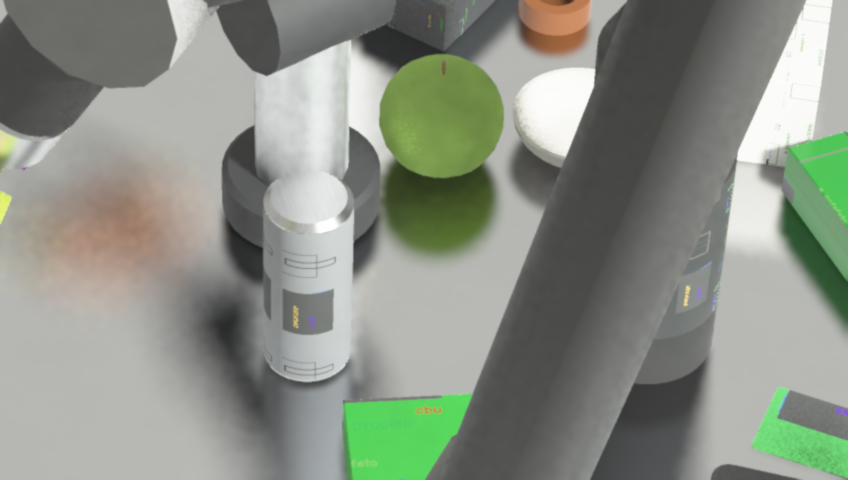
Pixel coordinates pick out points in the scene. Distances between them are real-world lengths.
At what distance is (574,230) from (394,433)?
0.469m

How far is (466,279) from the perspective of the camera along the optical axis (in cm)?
206.7

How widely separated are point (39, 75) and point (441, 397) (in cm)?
46.9

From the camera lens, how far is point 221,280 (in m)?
2.060

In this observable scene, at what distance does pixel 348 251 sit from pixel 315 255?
0.086 feet

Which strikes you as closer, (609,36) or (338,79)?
(609,36)

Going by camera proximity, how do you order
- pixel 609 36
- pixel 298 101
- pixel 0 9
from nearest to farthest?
1. pixel 609 36
2. pixel 298 101
3. pixel 0 9

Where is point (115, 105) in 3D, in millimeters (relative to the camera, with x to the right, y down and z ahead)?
(-203, -89, 2171)

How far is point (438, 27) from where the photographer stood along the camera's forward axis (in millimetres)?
2207

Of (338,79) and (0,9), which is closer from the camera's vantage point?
(338,79)

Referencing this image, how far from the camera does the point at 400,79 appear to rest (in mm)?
2100

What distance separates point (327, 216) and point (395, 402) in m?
0.124

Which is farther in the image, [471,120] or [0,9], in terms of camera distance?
[0,9]

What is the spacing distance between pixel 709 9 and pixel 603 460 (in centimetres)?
64.0

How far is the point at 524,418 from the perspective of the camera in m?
1.587

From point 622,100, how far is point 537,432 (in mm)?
225

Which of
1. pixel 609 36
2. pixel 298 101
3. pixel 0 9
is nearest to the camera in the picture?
pixel 609 36

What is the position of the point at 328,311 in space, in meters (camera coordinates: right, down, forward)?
(-0.057, 0.042, 1.957)

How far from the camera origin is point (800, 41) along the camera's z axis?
2126 mm

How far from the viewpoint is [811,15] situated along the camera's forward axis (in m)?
2.145

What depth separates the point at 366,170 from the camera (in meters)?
2.084

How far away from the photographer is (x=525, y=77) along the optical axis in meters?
2.204

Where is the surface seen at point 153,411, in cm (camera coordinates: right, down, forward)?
(-16.2, 10.3, 198.0)
